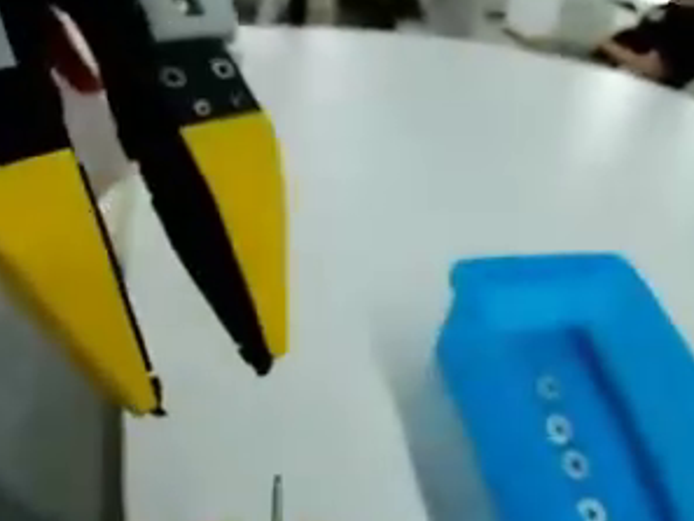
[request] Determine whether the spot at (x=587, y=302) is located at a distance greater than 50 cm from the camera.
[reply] no
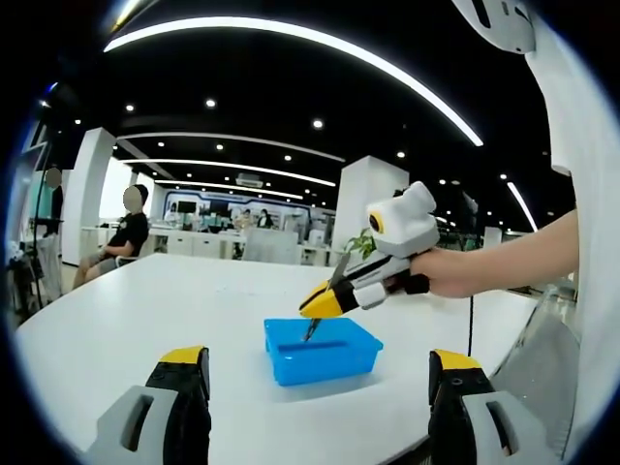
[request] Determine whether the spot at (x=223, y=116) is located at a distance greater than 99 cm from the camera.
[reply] yes
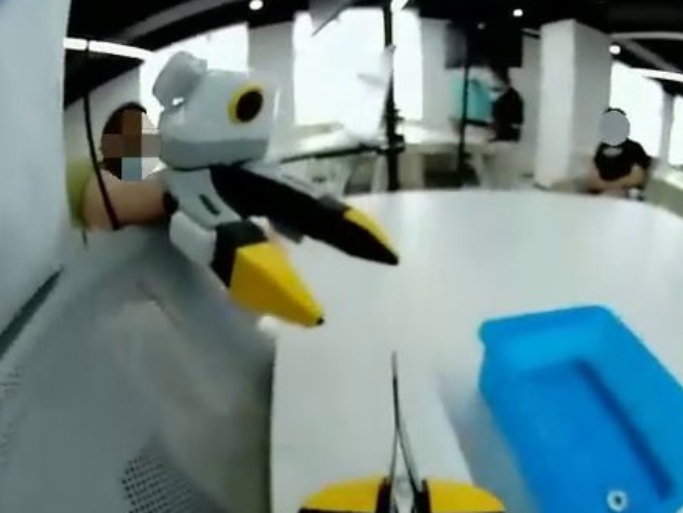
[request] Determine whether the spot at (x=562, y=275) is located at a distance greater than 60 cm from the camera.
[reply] no
